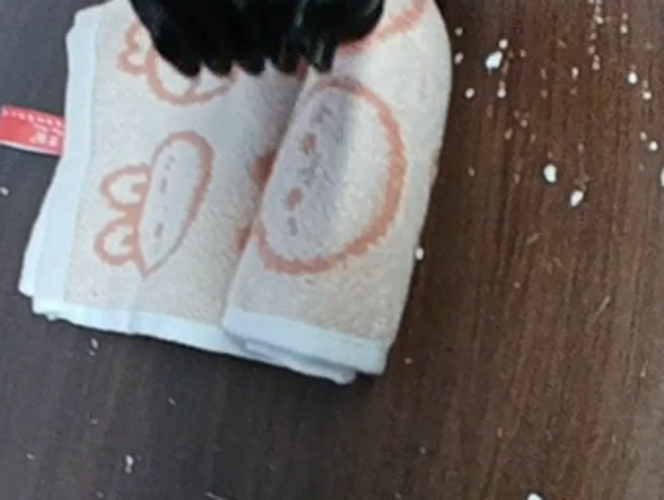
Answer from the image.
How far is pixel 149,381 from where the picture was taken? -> about 211 millimeters
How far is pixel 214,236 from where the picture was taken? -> about 199 millimeters
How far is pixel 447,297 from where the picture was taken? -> about 172 millimeters
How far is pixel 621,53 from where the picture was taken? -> about 167 millimeters
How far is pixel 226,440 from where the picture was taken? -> about 190 millimeters
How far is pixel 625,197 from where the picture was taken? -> about 157 millimeters
